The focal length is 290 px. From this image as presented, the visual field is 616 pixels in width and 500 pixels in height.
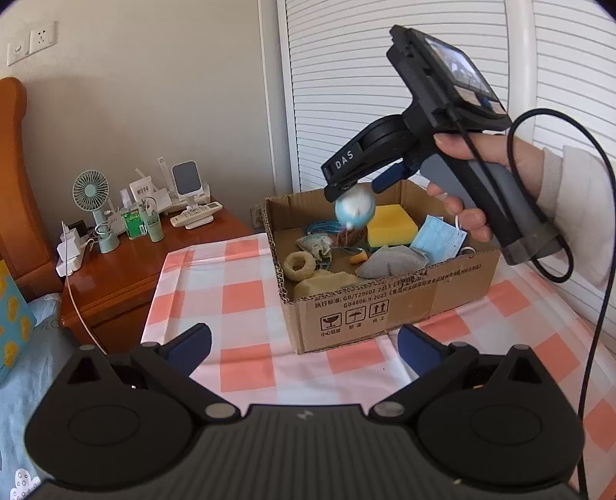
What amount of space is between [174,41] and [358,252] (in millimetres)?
817

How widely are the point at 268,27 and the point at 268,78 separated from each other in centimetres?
19.3

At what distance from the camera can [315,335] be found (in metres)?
0.26

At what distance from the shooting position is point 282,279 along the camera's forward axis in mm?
258

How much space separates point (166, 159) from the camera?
0.78 meters

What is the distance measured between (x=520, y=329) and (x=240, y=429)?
339 mm

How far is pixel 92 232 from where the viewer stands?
2.047ft

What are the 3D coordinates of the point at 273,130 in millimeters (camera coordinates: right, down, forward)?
(-110, -441, 929)

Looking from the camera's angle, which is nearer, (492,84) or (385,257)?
(385,257)

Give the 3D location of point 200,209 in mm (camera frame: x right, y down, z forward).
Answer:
(-255, -115, 664)

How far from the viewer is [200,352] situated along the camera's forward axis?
114mm

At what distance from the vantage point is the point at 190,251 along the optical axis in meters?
0.46

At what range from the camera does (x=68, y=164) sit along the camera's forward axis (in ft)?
1.93

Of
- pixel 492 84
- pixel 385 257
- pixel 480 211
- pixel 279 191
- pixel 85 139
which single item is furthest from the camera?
pixel 279 191

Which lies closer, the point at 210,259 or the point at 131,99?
the point at 210,259

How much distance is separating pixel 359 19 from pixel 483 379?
74.5 centimetres

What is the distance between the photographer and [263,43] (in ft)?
2.46
